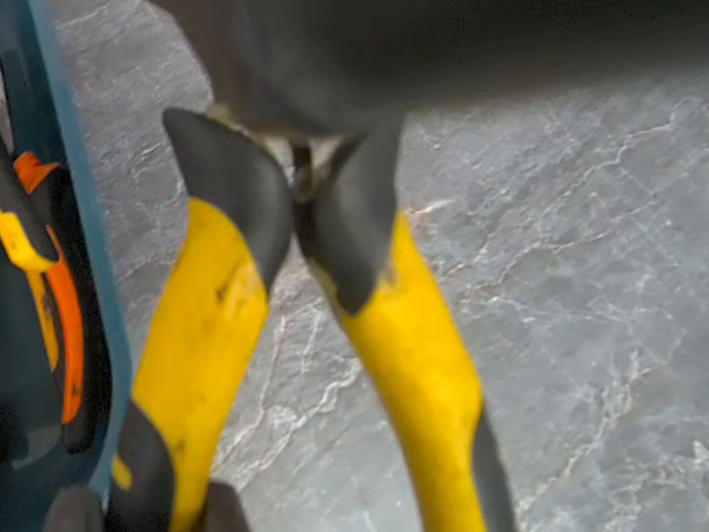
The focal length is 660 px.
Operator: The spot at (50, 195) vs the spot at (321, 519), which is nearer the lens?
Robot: the spot at (50, 195)
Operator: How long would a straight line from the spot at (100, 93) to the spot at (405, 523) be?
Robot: 18.8 centimeters
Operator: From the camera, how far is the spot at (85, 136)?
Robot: 25.8 centimeters
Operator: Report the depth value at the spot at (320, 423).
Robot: 26.5 centimeters
